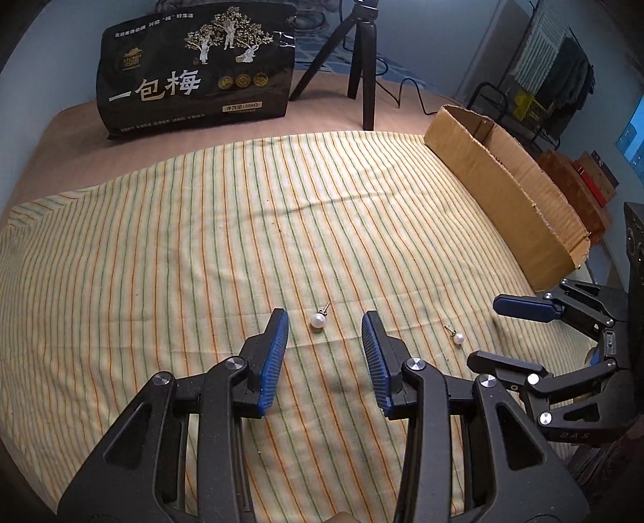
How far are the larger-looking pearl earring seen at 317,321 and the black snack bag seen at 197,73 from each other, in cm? 26.8 cm.
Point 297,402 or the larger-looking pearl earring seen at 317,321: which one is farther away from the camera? The larger-looking pearl earring seen at 317,321.
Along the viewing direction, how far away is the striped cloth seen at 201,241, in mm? 154 mm.
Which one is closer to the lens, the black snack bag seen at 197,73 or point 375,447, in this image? Point 375,447.
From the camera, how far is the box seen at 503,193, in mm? 204 mm.
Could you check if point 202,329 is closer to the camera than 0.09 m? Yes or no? No.
